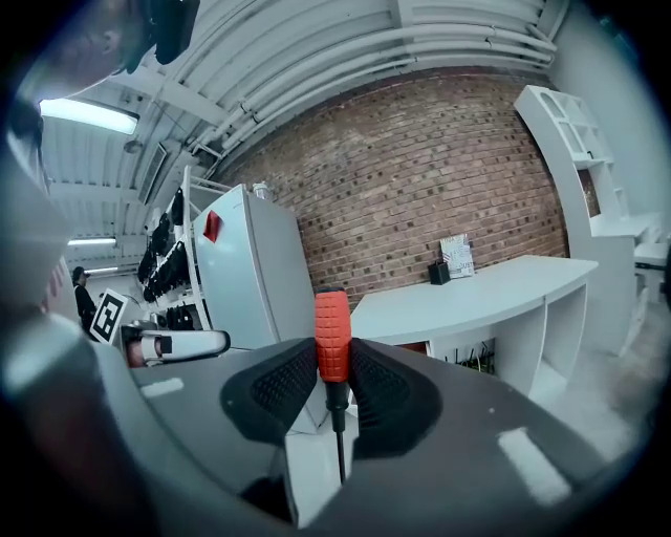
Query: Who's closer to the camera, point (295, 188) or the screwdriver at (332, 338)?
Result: Between point (295, 188) and the screwdriver at (332, 338), the one closer to the camera is the screwdriver at (332, 338).
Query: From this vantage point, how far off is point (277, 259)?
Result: The distance between the lens and point (277, 259) is 88.3 cm.
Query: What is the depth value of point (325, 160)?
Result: The range from the camera to point (325, 160) is 118.7 cm.
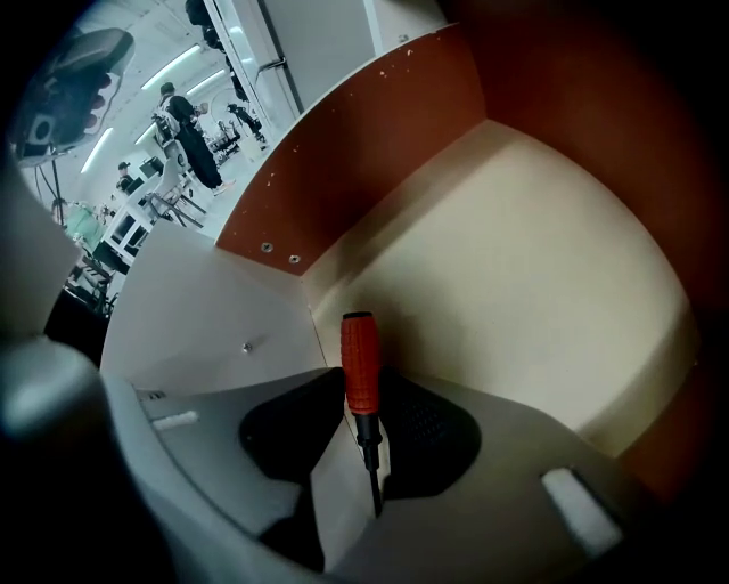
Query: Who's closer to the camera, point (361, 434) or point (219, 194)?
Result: Between point (361, 434) and point (219, 194), the one closer to the camera is point (361, 434).
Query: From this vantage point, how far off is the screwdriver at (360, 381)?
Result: The distance between the lens and the screwdriver at (360, 381) is 9.4 cm.
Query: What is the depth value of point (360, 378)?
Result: The range from the camera to point (360, 378) is 9.4 cm.
